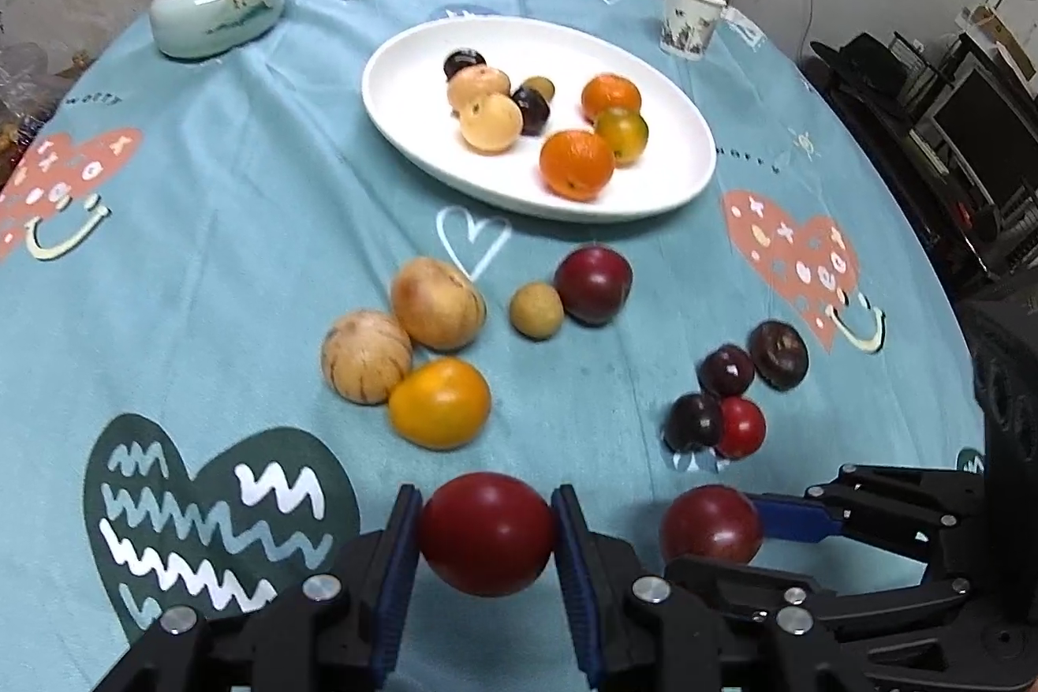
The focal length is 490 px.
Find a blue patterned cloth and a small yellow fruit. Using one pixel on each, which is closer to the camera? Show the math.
Blue patterned cloth: pixel (131, 437), depth ~ 18.5 cm
Small yellow fruit: pixel (534, 305), depth ~ 23.0 cm
Comparison: 18.5 < 23.0
Closer: blue patterned cloth
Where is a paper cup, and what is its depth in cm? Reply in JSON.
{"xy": [692, 13], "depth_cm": 37.6}
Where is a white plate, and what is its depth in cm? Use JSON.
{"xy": [403, 81], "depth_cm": 30.5}
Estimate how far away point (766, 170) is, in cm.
34.9
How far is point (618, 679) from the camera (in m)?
0.065
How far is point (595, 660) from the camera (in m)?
0.067
